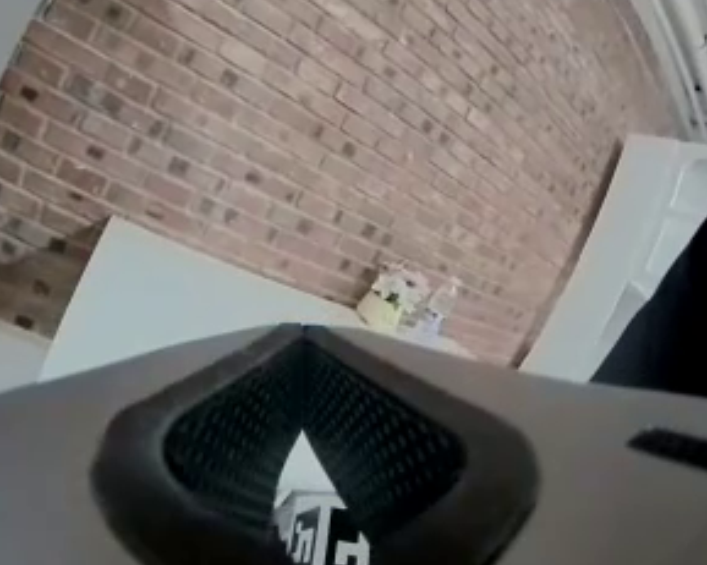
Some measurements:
(1) Which has more distance from the camera: point <444, 72> or point <182, 138>?
Solution: Point <444, 72>.
(2) Point <331, 419> vs point <108, 265>, which is nearer the lens?
Solution: Point <331, 419>.
(3) In this picture, how far from the camera is point <519, 360> (centimetres)?
Solution: Around 192.0 centimeters.
(4) From the camera, how far is point <20, 150> (centimetres)?
Solution: Around 56.6 centimeters.
(5) Please estimate how far point <182, 138> lies from point <331, 419>. [centimetres]
Solution: Around 78.7 centimeters.
(6) Point <223, 297> is less than 140 centimeters from camera, true? (yes/no)
Solution: Yes.
(7) What's the length of the vector from point <108, 265> to point <223, 297> (centimetres)?
Solution: Around 24.3 centimeters.
